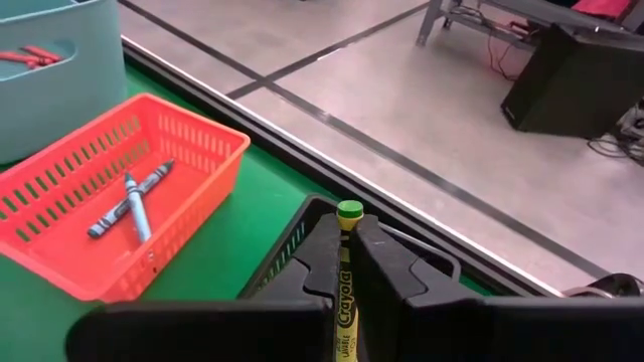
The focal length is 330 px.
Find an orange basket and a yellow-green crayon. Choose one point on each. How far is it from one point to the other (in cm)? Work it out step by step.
Orange basket: at (61, 189), depth: about 23.8 cm
Yellow-green crayon: at (349, 207), depth: about 10.3 cm
Gap in the image plane: about 19.9 cm
Depth gap = 23.8 - 10.3 = 13.5 cm
Total distance = sqrt(gap in the image plane^2 + depth gap^2) = sqrt(19.9^2 + 13.5^2) = 24.0 cm
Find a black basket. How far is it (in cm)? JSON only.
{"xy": [318, 205], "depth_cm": 23.5}
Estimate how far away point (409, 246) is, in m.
0.225
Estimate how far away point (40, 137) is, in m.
0.279
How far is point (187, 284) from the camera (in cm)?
23.4
